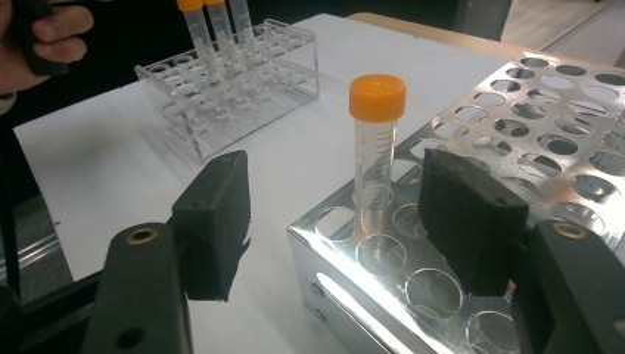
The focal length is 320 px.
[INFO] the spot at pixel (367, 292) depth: 0.12 m
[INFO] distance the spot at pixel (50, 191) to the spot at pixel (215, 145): 0.15 m
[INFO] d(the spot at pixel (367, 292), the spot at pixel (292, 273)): 0.10 m
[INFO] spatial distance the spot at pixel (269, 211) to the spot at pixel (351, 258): 0.13 m
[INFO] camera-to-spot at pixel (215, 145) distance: 0.30 m
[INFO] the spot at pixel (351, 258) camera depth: 0.13 m
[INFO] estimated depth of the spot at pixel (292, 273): 0.21 m
